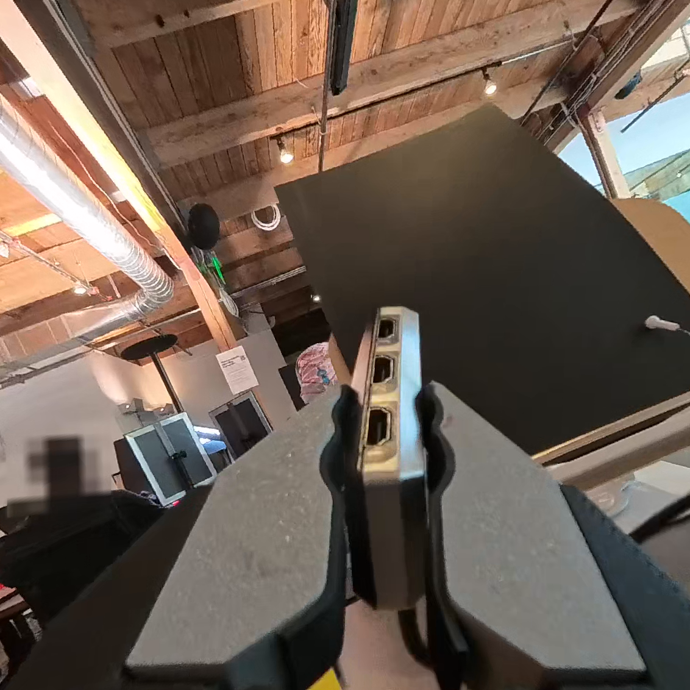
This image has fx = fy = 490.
Which of the spot at pixel (395, 559) and the spot at pixel (476, 552) is at the front, depth-wise?
The spot at pixel (476, 552).

If I'm looking through this camera, how far away is the spot at pixel (565, 590) (centimetres)?
Approximately 6.5 cm.

Say the depth of the spot at pixel (75, 656). In centimetres, please.
Approximately 6.2 cm.

Range to the spot at pixel (459, 665) (centimetres)?
Approximately 6.4 cm.

Which has the larger depth value, the spot at pixel (495, 237) or the spot at pixel (72, 153)?
The spot at pixel (72, 153).

what is distance between the spot at pixel (72, 153) and the spot at pixel (459, 665)
In centimetres, please.
Approximately 412.7 cm.

Between the spot at pixel (75, 656) and the spot at pixel (395, 559), how far is it (centimetres)?
Approximately 5.9 cm.

